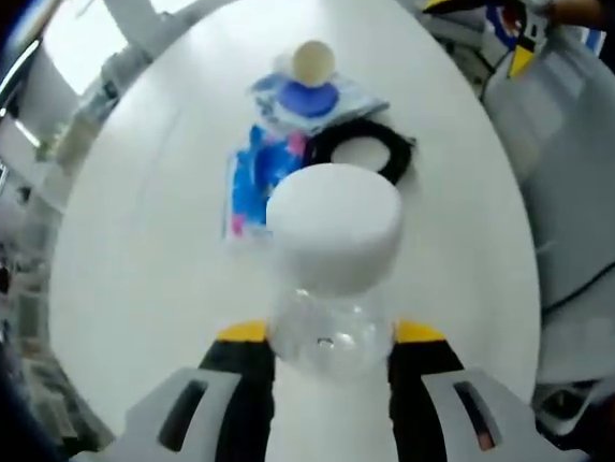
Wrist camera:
Input: distance camera the spot at (204, 128)
Answer in m.
Output: about 0.338 metres
Input: For this image, is the spot at (416, 98) less than 0.1 metres away from the camera?
Output: no
Input: Based on this photo, what's the distance between the spot at (416, 98) and the spot at (481, 282) in m?
Output: about 0.266 metres
Input: What's the distance to the spot at (253, 224) from the camera position in m?
Output: about 0.198 metres
Input: How far away from the viewer does the spot at (325, 136) sit in m?
Output: about 0.246 metres
Input: Looking at this photo, what's the depth of the spot at (239, 315) in m?
Output: about 0.216 metres
Input: please estimate depth for the spot at (481, 282)
Answer in m.
Output: about 0.174 metres
